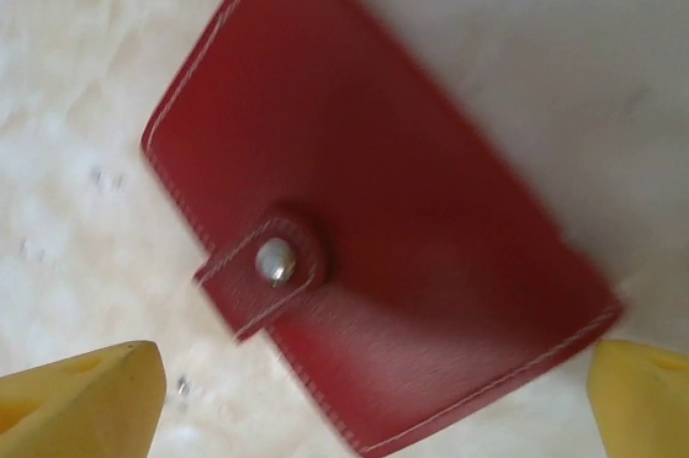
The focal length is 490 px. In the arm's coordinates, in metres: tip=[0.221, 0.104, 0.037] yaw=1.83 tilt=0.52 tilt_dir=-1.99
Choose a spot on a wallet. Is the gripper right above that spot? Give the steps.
Wallet: at (386, 250)
Going straight down, the gripper lands at: (411, 325)
Offset right in the picture: about -0.006 m
Offset up in the picture: about 0.017 m
Picture right, in the arm's axes = (cos(yaw), sin(yaw)) = (cos(1.83), sin(1.83)) = (-0.256, 0.967)
Picture up, in the arm's axes = (-sin(yaw), cos(yaw)) = (-0.967, -0.256)
Move = offset right * picture right + offset up * picture up = -0.006 * (-0.256, 0.967) + 0.017 * (-0.967, -0.256) = (-0.015, -0.010) m
New position = tip + move = (0.221, 0.104) + (-0.015, -0.010) = (0.206, 0.094) m
Distance to move = sqrt((-0.015)^2 + (-0.010)^2) = 0.018 m
Lined up (within 0.02 m)? 0.018 < 0.02, so yes
